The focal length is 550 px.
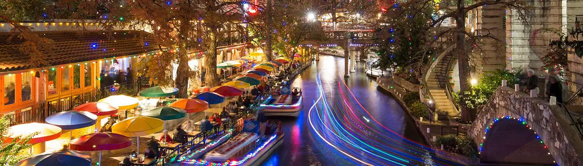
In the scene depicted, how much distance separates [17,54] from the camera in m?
18.8

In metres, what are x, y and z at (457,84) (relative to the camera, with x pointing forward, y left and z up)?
(36.66, -11.18, -0.07)

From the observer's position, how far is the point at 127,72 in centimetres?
3138

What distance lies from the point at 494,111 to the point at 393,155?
5510mm

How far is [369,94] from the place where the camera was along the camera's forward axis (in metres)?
44.8

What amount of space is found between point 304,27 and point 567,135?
49.9 m

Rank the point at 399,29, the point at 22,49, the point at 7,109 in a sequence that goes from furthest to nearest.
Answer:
the point at 399,29 > the point at 7,109 > the point at 22,49

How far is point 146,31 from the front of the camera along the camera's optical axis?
3266cm

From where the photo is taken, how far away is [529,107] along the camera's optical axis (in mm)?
15039

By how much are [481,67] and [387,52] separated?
404 inches

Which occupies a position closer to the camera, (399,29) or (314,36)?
(399,29)

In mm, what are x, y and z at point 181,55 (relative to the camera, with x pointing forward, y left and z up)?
(13023, 2629, 661)

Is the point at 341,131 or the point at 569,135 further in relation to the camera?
the point at 341,131

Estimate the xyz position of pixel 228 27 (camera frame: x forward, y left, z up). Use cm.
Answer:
(1658, 190, 170)

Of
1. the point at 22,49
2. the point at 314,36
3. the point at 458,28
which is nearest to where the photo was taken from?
the point at 22,49

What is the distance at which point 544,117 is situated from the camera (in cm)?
1394

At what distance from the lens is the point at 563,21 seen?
86.3ft

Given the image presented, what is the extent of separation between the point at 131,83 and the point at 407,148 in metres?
15.8

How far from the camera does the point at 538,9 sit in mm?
27672

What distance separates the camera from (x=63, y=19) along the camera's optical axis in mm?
26078

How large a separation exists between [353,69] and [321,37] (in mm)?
10379

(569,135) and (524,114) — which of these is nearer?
(569,135)

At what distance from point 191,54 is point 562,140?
83.2 ft
